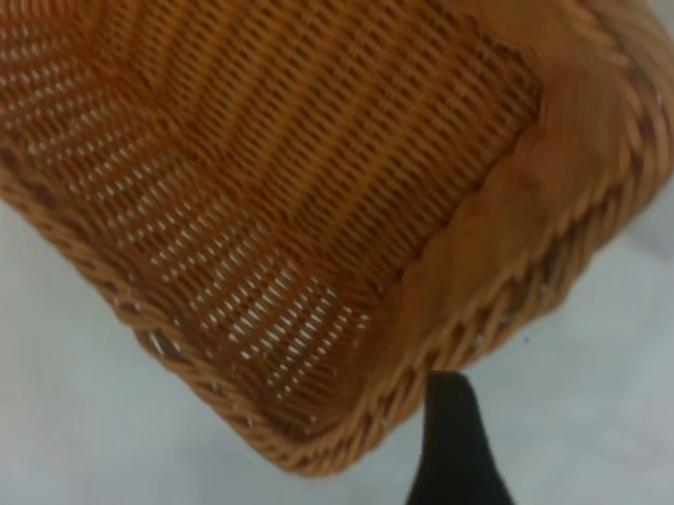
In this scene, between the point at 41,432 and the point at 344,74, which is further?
the point at 41,432

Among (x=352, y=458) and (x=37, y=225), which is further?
(x=37, y=225)

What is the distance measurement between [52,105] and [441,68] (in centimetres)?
18.0

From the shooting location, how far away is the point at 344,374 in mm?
267

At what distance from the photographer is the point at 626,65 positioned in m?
0.155

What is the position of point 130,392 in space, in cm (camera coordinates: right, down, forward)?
(-13.2, 8.9, 42.4)

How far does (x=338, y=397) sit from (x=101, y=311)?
21.9cm

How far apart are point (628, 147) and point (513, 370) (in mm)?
152

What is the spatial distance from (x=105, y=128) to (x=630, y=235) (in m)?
0.236

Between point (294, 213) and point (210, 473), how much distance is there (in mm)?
200

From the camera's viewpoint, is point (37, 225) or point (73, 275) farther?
point (73, 275)

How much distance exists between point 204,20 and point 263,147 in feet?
0.206

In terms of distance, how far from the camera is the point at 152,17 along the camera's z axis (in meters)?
0.307

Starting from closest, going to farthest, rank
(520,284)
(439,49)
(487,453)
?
(487,453) < (520,284) < (439,49)

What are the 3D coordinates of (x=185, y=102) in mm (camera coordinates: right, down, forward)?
(-71, -76, 316)

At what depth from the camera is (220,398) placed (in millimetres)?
251

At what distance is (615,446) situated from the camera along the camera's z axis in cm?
28.0

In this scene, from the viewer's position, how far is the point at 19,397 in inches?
19.07

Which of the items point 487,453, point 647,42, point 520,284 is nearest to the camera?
point 487,453

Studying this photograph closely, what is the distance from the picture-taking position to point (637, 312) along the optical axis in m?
0.259

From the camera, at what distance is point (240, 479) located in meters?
0.399

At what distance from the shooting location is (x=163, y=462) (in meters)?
0.430

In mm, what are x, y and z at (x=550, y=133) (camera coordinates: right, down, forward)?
(78, -45, 231)
